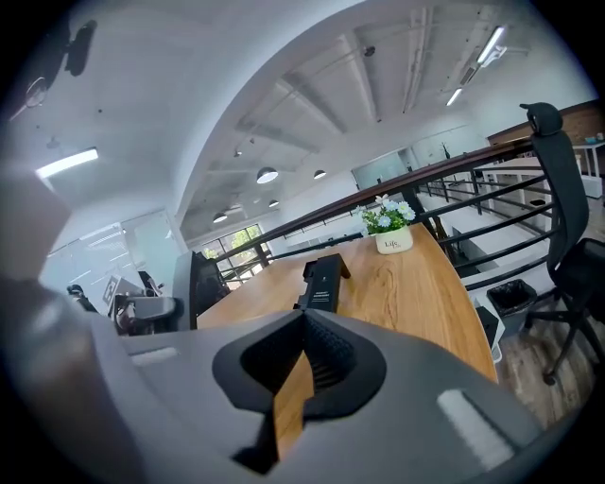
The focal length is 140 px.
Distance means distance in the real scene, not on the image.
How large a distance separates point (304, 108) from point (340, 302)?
4.382 meters

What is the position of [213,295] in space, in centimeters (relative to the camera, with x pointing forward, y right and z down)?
(167.3, -124.4, 76.5)

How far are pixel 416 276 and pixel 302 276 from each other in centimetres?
44.4

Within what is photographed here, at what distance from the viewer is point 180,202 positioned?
2.059 metres

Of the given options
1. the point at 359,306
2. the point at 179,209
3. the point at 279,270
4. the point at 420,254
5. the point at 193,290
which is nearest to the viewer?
the point at 193,290

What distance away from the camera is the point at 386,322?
225 mm

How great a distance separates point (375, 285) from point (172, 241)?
3439mm

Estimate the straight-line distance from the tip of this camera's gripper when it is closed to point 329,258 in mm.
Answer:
305

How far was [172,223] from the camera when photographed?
7.651 ft

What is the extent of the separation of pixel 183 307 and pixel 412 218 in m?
0.562

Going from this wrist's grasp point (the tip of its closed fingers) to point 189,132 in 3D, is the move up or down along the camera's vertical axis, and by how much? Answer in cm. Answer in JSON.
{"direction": "up", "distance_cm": 149.4}

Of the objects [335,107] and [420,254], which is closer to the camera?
[420,254]

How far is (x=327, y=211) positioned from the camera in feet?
2.849

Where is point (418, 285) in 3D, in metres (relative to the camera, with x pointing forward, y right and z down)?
(0.264, 0.253, 0.105)

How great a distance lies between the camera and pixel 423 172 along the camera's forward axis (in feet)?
1.811

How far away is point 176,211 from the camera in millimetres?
2327

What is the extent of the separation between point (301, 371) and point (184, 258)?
0.277 m

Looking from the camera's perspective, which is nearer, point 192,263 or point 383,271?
point 192,263

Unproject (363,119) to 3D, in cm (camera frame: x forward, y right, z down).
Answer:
(396.2, 204.3, -419.0)

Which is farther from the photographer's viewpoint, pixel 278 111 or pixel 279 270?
pixel 278 111

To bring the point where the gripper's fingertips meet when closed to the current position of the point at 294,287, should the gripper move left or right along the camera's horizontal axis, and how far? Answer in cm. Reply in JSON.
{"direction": "left", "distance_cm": 3.5}

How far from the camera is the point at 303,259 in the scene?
2.799 ft

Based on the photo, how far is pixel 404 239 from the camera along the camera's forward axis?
416 mm

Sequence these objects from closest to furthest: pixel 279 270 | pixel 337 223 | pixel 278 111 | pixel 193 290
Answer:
pixel 193 290 → pixel 279 270 → pixel 278 111 → pixel 337 223

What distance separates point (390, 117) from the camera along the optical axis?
3689 millimetres

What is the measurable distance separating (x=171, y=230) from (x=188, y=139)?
186.8cm

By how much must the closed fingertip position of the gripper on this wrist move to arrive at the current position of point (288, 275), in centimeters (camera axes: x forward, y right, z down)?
(59.4, -7.5, 13.0)
